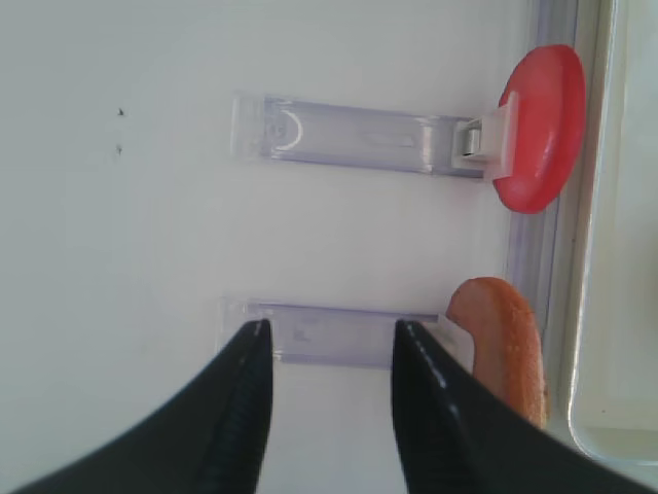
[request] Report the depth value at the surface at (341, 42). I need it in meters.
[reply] Approximately 0.289 m
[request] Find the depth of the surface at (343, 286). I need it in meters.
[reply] Approximately 0.293 m
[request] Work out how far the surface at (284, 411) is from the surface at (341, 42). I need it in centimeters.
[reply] Approximately 21.4 cm
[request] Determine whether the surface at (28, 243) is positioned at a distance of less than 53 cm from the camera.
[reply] Yes
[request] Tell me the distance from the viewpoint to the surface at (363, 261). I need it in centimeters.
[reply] Approximately 29.3 cm
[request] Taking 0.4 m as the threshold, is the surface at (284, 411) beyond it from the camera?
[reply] No
